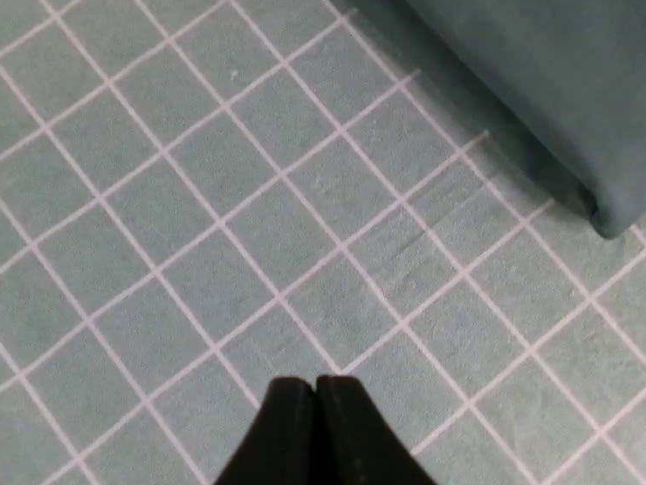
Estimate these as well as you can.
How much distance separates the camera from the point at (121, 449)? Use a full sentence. Along the camera's viewing axis, the point at (121, 449) is 362 millimetres out.
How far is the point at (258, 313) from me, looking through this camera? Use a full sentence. The estimated depth of the point at (258, 313) from the camera is 380 millimetres.
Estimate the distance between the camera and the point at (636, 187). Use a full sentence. The camera's distance to the point at (636, 187) comes out to 367 millimetres.
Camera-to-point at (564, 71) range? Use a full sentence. The point at (564, 71) has a depth from the camera of 377 millimetres.
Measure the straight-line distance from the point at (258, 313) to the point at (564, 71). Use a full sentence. Taking depth into account, the point at (258, 313) and the point at (564, 71) are 187 millimetres apart.
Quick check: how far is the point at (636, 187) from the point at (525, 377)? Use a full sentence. A string stretched from the point at (636, 187) to the point at (525, 377) would measure 103 millimetres.
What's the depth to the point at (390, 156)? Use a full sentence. From where the picture was taken, the point at (390, 156) is about 404 millimetres away.
